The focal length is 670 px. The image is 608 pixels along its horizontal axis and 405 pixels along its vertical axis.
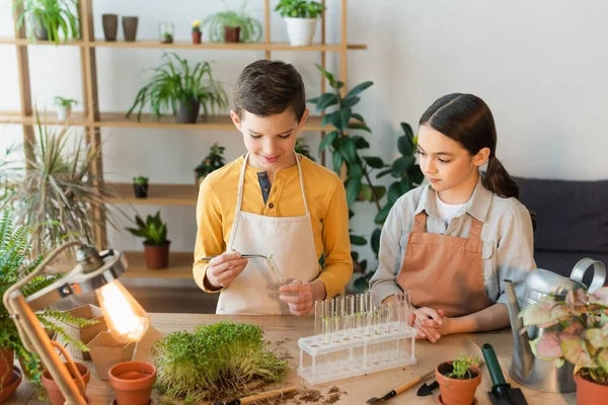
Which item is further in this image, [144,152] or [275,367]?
[144,152]

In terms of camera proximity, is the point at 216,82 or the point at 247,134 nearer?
the point at 247,134

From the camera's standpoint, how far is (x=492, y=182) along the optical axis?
2084mm

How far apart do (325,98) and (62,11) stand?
1537mm

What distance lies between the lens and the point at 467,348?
1762mm

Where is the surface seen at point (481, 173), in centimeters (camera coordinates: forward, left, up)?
(221, -59, 10)

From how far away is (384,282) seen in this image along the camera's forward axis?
207 centimetres

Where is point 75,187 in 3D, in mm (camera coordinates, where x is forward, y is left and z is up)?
(3584, 1225, 79)

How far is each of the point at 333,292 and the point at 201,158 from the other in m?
2.24

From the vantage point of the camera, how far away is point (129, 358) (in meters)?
1.64

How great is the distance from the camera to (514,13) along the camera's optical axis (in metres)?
3.85

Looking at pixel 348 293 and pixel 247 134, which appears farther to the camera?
pixel 348 293

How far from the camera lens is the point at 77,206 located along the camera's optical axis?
3574 millimetres

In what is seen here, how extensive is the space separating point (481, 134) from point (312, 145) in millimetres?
2136

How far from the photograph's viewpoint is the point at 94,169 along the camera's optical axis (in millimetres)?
3803

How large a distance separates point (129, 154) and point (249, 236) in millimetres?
2271

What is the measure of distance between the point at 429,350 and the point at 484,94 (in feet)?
8.37

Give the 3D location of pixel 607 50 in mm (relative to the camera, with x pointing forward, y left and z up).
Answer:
(3867, -1756, 883)

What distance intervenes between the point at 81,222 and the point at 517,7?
2727 millimetres

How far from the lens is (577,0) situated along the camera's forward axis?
381cm

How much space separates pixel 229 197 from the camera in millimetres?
2107

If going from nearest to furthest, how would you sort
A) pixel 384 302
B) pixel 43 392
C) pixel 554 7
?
pixel 43 392 → pixel 384 302 → pixel 554 7

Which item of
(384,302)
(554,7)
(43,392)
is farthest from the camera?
(554,7)
